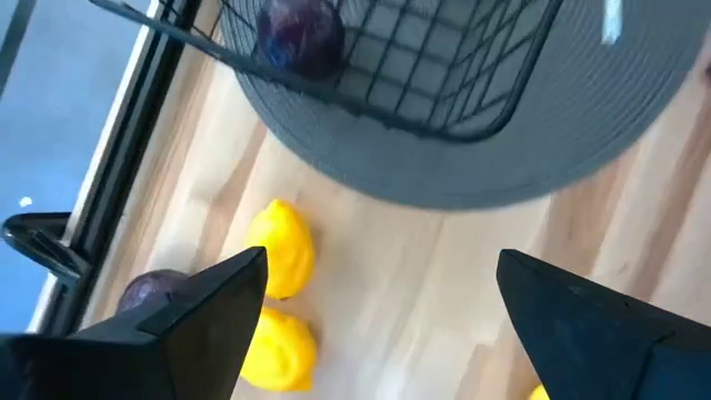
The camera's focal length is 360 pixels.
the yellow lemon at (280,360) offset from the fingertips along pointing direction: 3.8 inches
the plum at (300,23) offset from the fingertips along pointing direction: 6.5 inches
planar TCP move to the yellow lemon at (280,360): left: 2.5 inches; down: 5.1 inches
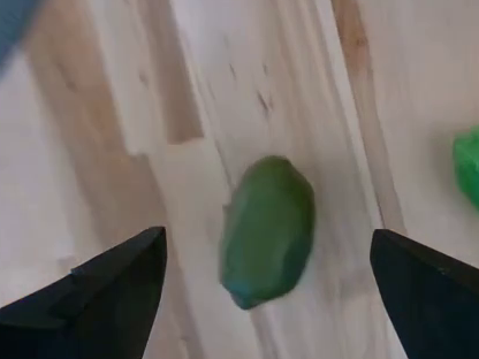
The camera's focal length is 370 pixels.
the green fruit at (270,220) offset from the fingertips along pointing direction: 2.4 inches
